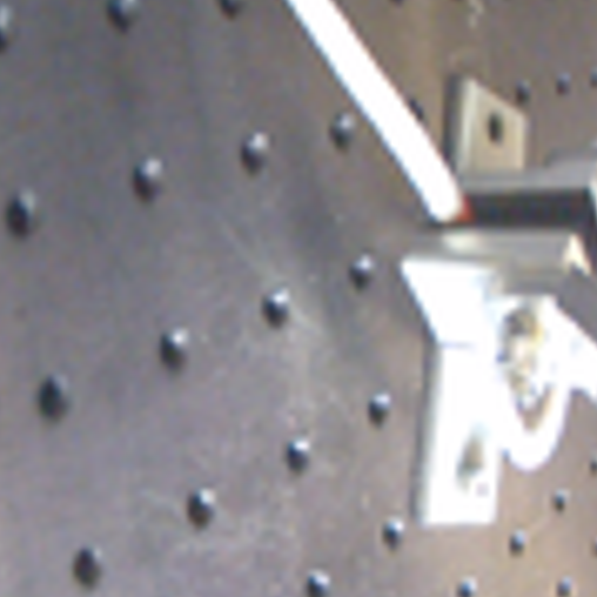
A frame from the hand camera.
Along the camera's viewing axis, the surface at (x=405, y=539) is 16.5 centimetres out.
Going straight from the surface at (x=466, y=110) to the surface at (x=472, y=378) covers 5.0 centimetres.
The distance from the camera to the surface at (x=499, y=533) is 18.9 centimetres.
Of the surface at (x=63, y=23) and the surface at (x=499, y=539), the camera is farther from the surface at (x=499, y=539).
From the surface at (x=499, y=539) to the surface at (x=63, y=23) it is 14.9 centimetres.
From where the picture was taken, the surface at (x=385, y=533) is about 16.2 centimetres away.
